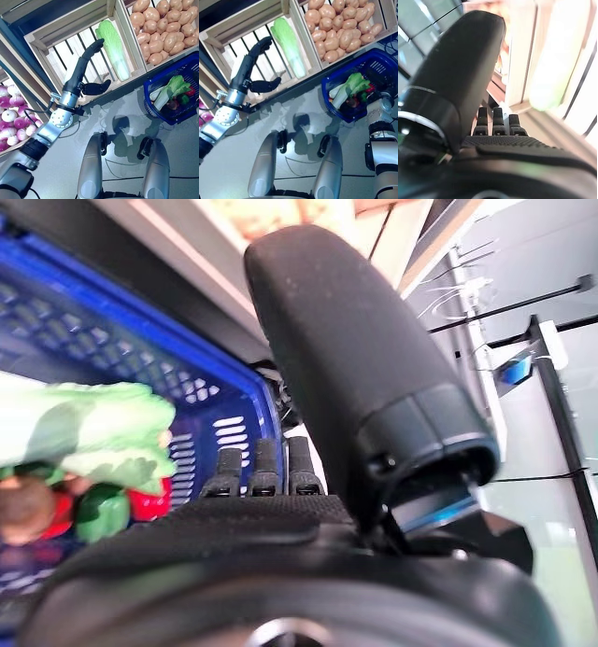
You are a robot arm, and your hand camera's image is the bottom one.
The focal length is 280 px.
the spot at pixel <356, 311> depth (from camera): 6.5 centimetres.
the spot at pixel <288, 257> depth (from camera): 7.9 centimetres.
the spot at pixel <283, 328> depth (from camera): 7.4 centimetres.
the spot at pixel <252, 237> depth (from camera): 30.0 centimetres.
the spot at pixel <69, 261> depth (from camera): 25.8 centimetres.
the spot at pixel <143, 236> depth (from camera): 27.4 centimetres.
